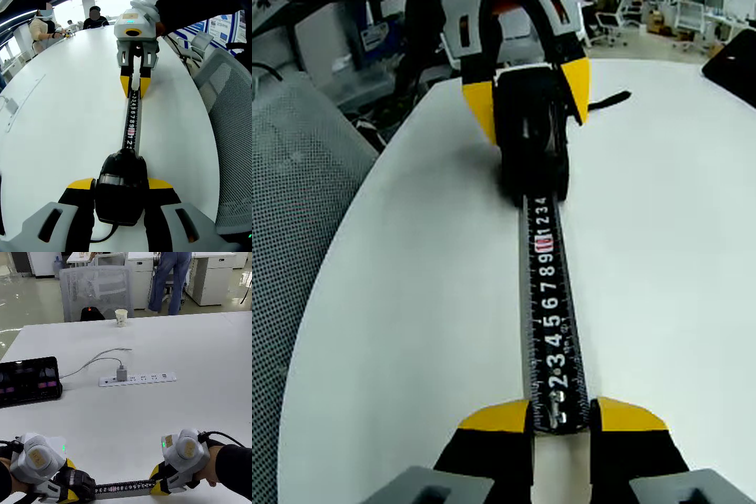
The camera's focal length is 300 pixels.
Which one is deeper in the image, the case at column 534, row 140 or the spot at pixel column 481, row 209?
The spot at pixel column 481, row 209
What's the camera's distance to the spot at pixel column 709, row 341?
12.6 centimetres
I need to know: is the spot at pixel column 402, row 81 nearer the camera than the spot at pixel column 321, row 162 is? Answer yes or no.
No
